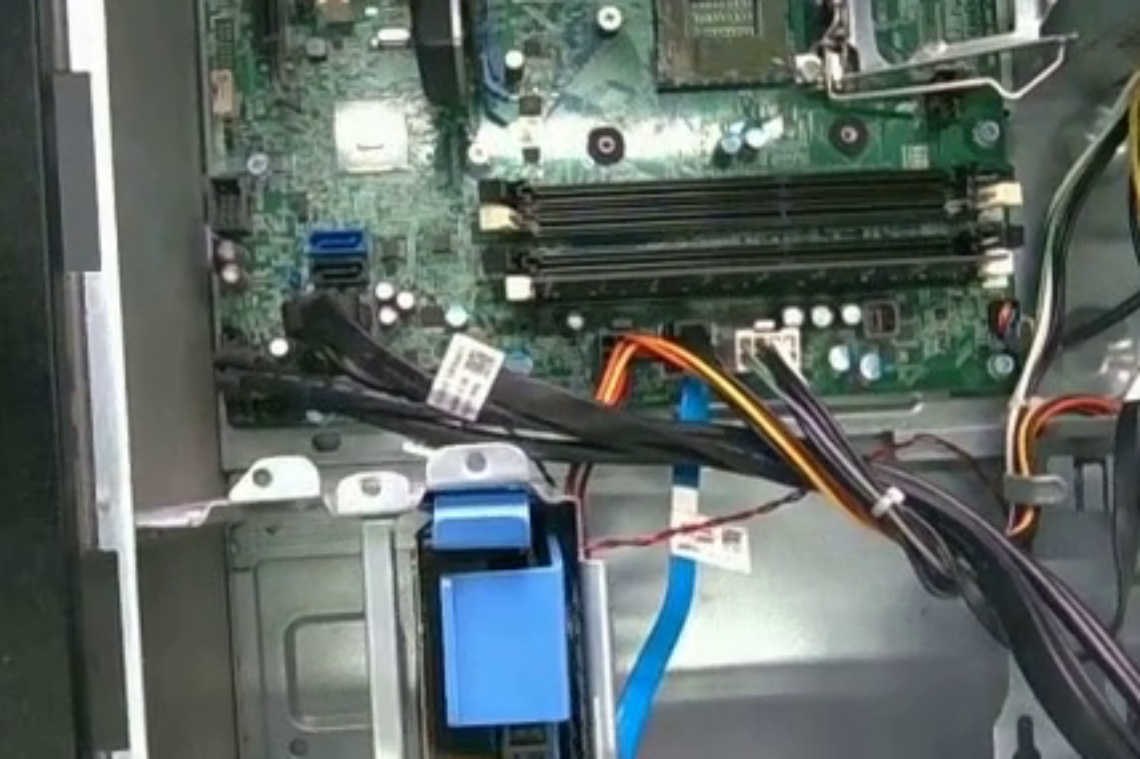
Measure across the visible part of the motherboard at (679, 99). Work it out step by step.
True span ≈ 24.2 cm
Endpoints: (206, 99), (1000, 99)
Apparent span = 1000 - 206 = 794 px
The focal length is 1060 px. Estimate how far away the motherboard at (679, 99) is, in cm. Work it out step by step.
Depth = focal length * true span / apparent span = 1060 * 24.2 / 794 = 32.3 cm
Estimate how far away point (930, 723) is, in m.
0.34
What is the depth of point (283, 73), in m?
0.32
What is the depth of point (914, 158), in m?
0.32
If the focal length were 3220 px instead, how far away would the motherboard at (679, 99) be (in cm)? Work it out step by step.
Depth = focal length * true span / apparent span = 3220 * 24.2 / 794 = 98.1 cm
